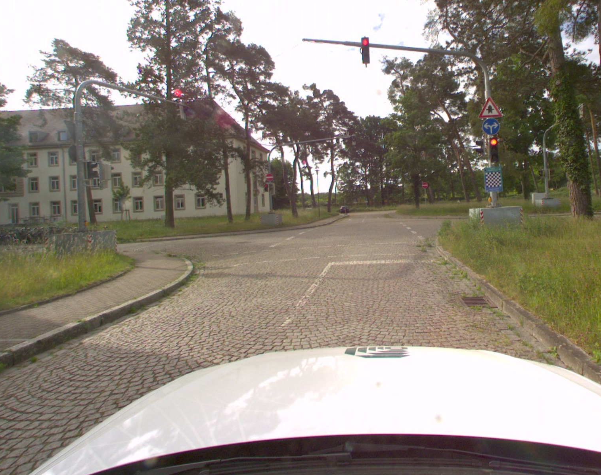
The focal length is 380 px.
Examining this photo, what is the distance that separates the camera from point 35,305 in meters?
7.57

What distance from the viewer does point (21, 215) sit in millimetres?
62340

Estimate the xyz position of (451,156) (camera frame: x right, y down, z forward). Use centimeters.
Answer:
(3006, -1567, 7095)

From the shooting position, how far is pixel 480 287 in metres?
6.42

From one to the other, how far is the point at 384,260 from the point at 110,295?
6.05m

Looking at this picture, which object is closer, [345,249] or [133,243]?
[345,249]

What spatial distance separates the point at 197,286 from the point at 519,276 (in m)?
6.78

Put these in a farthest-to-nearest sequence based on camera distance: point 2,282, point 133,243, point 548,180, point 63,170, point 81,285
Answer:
point 63,170
point 548,180
point 133,243
point 81,285
point 2,282

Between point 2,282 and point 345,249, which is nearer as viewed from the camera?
point 2,282

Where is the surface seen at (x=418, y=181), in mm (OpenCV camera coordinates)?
(13468, -6139, 41547)

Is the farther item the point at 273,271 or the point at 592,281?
the point at 273,271

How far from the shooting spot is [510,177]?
127ft

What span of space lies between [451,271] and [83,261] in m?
9.81

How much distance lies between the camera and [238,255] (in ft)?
48.2

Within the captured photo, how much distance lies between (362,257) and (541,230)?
16.8 feet

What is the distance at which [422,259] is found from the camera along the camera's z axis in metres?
10.0

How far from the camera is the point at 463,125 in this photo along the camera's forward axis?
3721 cm

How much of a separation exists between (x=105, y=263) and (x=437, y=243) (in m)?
9.75

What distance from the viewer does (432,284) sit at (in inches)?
271

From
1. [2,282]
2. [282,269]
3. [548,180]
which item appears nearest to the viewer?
[2,282]

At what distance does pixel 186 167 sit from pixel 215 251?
1272 centimetres

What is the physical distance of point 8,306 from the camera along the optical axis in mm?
7413

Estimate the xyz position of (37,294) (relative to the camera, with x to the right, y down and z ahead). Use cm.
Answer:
(-474, 99, 832)
